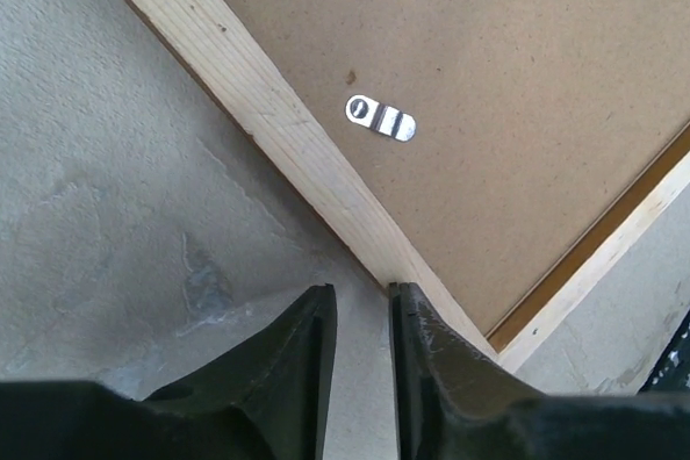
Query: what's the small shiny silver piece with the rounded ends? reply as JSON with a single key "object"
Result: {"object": "metal clip"}
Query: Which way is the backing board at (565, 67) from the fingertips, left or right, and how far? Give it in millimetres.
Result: 68 mm right
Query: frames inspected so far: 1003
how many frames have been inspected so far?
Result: 1003 frames
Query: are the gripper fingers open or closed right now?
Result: The fingers are open, with a gap between them.
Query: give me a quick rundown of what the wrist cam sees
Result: A wooden frame with a brown backing panel lies at an angle on a rough grey surface, with a small metal clip on the panel. Two dark gripper fingers come in from the bottom, close to the edge of the frame.
